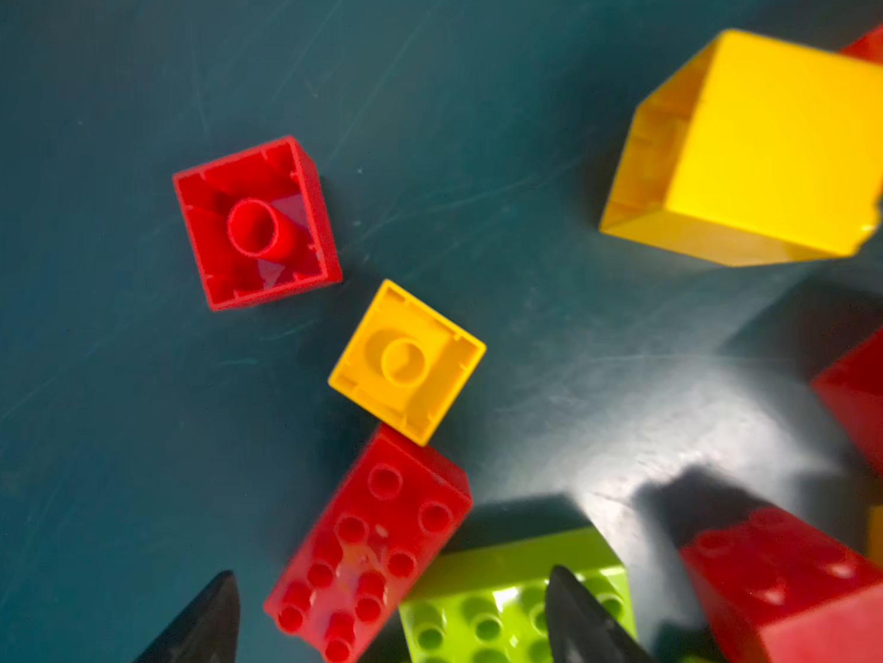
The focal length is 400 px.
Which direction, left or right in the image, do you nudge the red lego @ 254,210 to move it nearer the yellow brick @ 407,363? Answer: Right.
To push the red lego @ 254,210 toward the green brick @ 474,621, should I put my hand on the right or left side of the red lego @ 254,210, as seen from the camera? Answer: Left.
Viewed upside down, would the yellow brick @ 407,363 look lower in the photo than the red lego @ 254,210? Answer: No.
